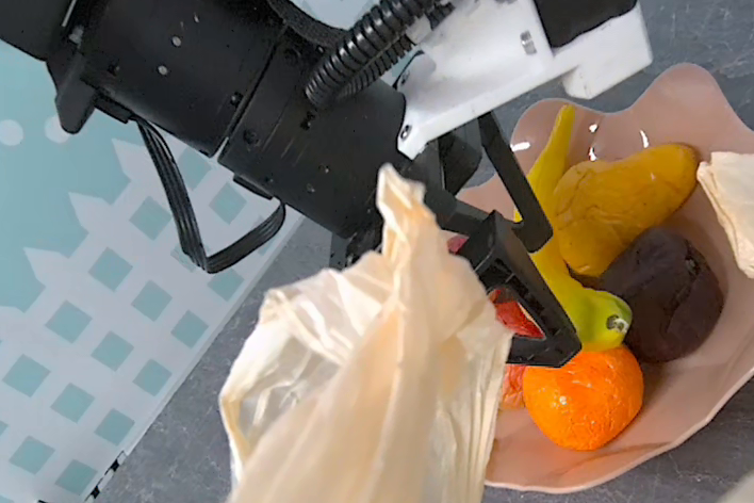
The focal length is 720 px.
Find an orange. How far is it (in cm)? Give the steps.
Location: (583, 399)
Edge pixels: (532, 418), (643, 382)
Span in pixels = sqrt((643 - 532)^2 + (418 - 382)^2) = 117 px
Actual span ≈ 5.7 cm
Distance from the camera = focal length * actual span / span in pixels = 720 * 5.7 / 117 = 35.1 cm
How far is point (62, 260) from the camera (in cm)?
65.3
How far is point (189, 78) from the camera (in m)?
0.230
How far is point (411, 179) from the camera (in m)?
0.257
